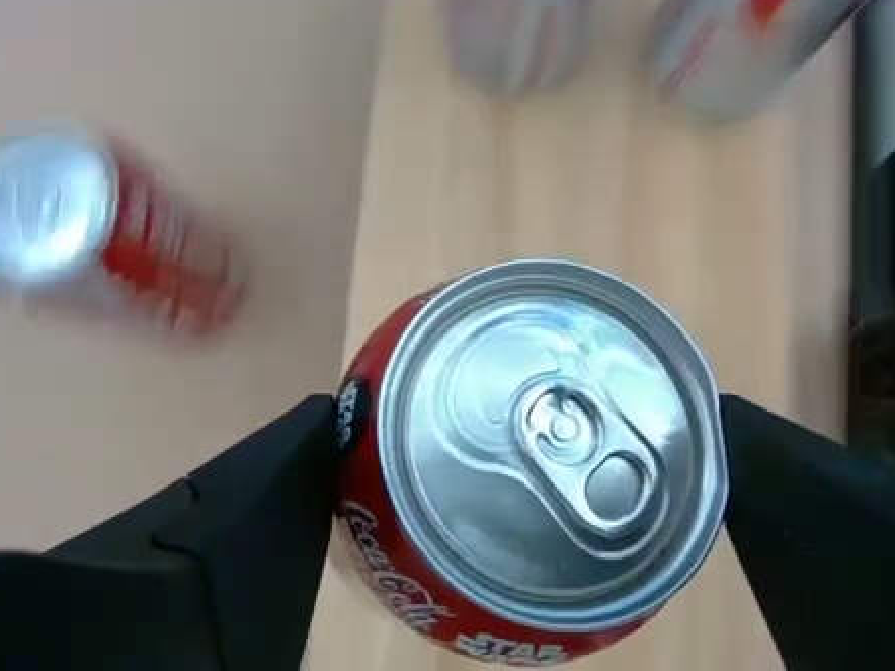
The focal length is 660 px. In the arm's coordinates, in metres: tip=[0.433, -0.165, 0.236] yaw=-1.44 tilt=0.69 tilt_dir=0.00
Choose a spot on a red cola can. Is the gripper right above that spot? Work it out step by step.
Red cola can: pixel (551, 457)
Going straight down, the gripper lands at: (526, 428)
Error right in the image ~ 0.000 m
Error up in the image ~ -0.007 m
Image right, in the arm's axes = (cos(yaw), sin(yaw)) = (cos(-1.44), sin(-1.44)) = (0.130, -0.991)
Image up, in the arm's axes = (-sin(yaw), cos(yaw)) = (0.991, 0.130)
Move = error right * image right + error up * image up = 0.000 * (0.130, -0.991) + (-0.007) * (0.991, 0.130) = (-0.007, -0.001) m
New position = tip + move = (0.433, -0.165) + (-0.007, -0.001) = (0.426, -0.166) m
Length of the move = sqrt((-0.007)**2 + (-0.001)**2) = 0.007 m
Lined up (within 0.02 m)? 0.007 < 0.02, so yes
